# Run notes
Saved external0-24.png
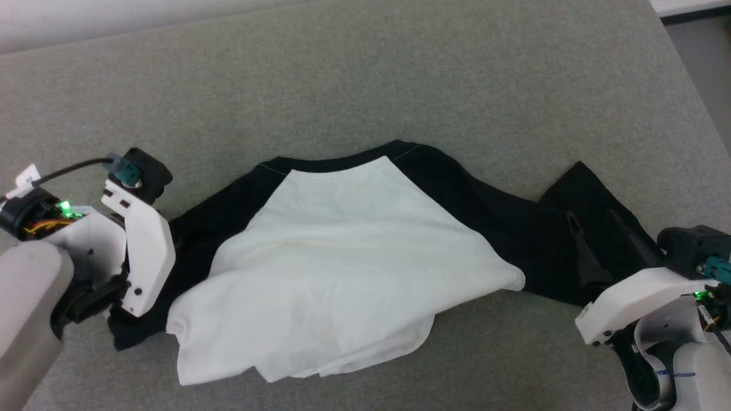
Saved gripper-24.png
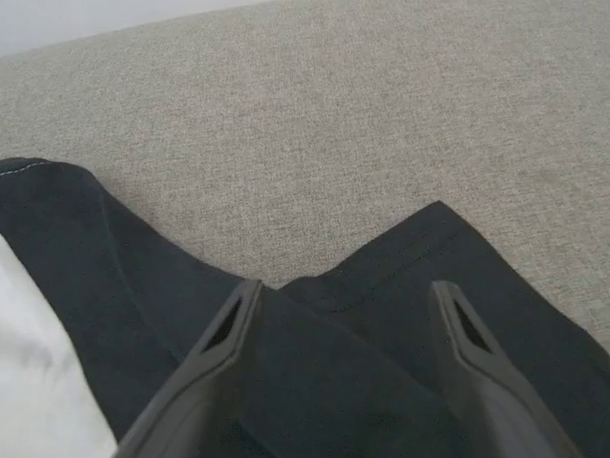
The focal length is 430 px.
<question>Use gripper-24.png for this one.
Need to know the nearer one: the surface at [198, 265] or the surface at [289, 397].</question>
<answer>the surface at [289, 397]</answer>
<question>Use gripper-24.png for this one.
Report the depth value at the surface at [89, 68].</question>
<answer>0.313 meters</answer>
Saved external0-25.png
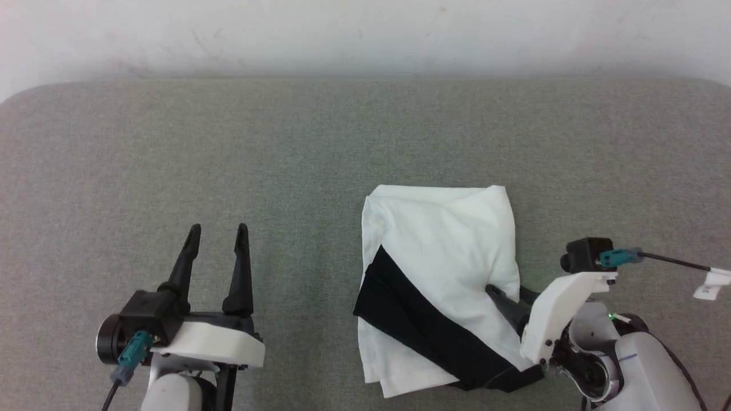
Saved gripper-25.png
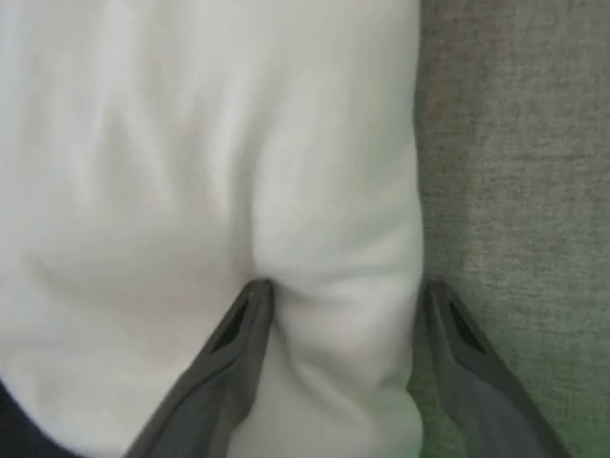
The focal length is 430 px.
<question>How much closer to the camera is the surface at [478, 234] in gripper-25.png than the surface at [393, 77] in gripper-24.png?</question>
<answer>0.154 meters</answer>
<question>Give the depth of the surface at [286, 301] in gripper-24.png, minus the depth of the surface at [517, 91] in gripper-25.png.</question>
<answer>0.063 meters</answer>
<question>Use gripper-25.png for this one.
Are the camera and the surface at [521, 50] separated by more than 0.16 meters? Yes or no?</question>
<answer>no</answer>
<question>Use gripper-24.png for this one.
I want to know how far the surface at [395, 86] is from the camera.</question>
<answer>0.243 meters</answer>
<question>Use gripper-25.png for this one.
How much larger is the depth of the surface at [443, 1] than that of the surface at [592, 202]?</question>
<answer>0.031 meters</answer>
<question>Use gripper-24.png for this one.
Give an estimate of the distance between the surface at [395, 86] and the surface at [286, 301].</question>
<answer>0.146 meters</answer>
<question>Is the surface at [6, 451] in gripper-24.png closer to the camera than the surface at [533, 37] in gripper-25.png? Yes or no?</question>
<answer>no</answer>
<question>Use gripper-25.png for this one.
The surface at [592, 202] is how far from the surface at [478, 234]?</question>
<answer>0.024 meters</answer>
